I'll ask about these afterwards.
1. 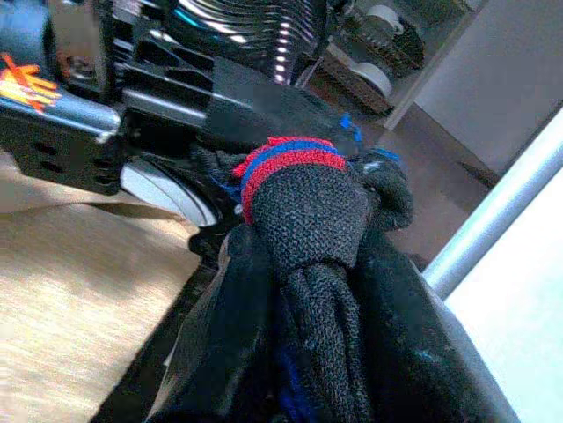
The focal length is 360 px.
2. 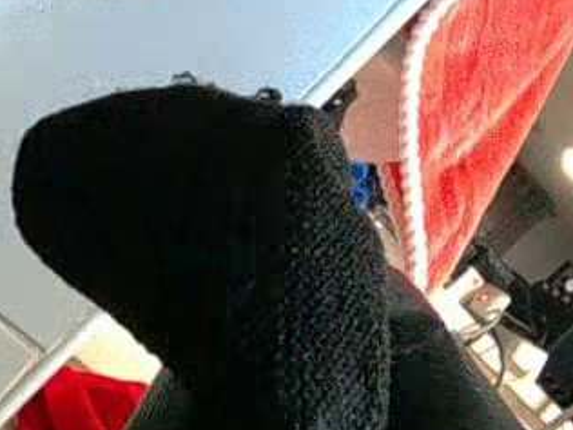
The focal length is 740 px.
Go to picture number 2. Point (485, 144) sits 41 centimetres from the camera.
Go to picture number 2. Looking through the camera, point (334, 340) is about 6 centimetres away.
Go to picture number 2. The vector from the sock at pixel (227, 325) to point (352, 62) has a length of 27 centimetres.
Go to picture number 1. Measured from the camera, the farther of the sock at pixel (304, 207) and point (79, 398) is point (79, 398).
